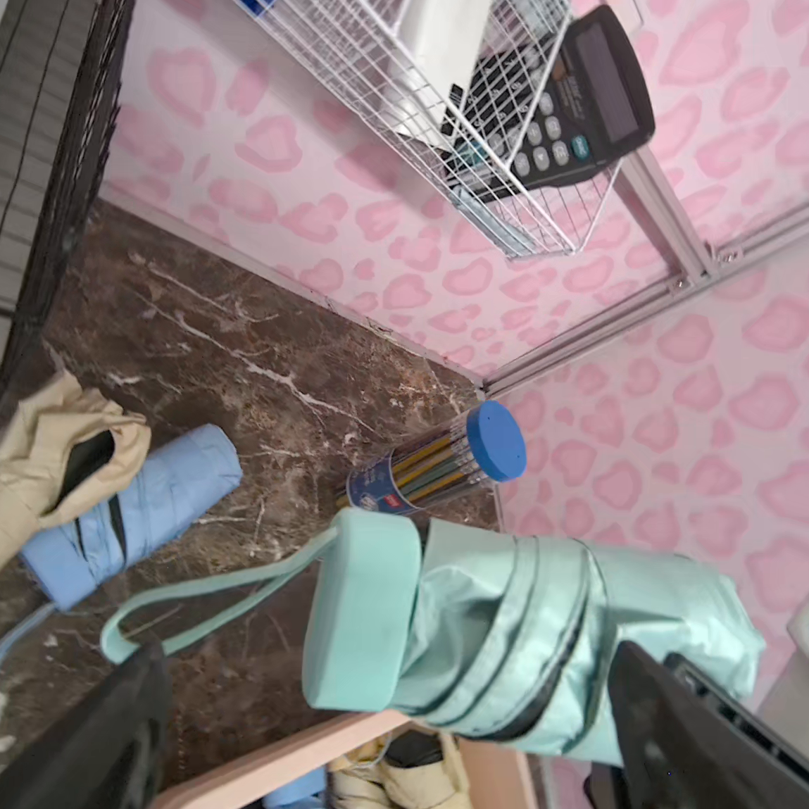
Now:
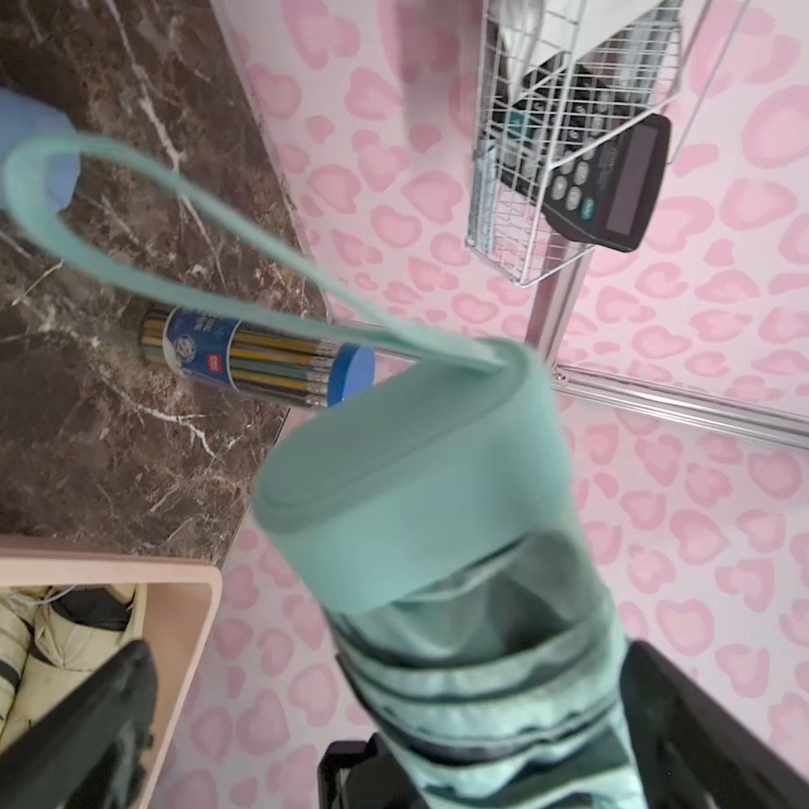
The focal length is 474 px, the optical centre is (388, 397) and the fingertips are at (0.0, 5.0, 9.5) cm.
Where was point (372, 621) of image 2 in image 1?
[406, 694]
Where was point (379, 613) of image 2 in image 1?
[402, 689]
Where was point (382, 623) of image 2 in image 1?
[411, 691]
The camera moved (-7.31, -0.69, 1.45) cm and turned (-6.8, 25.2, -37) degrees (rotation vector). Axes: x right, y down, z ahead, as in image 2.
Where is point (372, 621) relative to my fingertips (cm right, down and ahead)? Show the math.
Match in image 1: (406, 694)
Lens distortion: small
Without the rotation = (406, 694) rotated by (6.8, -25.2, 37) degrees = (13, 543)
Disparity in x = 13 - 372 = -359 px
Pixels from centre = 13 - 388 = -375 px
Depth = (focal length * move right - pixels from centre * move ahead) / disparity = (474 * (-7.31) - (-375) * 1.45) / (-359) = (-3464.94 - (-543.75)) / (-359) = -2921.19 / (-359) = 8.1 cm
Right of the camera: about -0.3 cm
Down from the camera: about 3.6 cm
Offset = (right, down, depth) - fingertips = (-0.3, 3.6, 8.1) - (0.0, 5.0, 9.5) = (-0.3, -1.4, -1.4) cm
Would closing now pinch that exact spot? no
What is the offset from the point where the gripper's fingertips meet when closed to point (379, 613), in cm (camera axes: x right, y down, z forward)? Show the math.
Match in image 1: (402, 689)
Lens distortion: small
Without the rotation = (402, 689) rotated by (6.8, -25.2, 37) degrees = (12, 537)
Disparity in x = 12 - 379 = -367 px
Pixels from centre = 12 - 388 = -376 px
Depth = (focal length * move right - pixels from centre * move ahead) / disparity = (474 * (-7.31) - (-376) * 1.45) / (-367) = (-3464.94 - (-545.2)) / (-367) = -2919.74 / (-367) = 8.0 cm
Right of the camera: about -0.1 cm
Down from the camera: about 3.4 cm
Offset = (right, down, depth) - fingertips = (-0.1, 3.4, 8.0) - (0.0, 5.0, 9.5) = (-0.1, -1.6, -1.5) cm
Would closing now pinch that exact spot? no
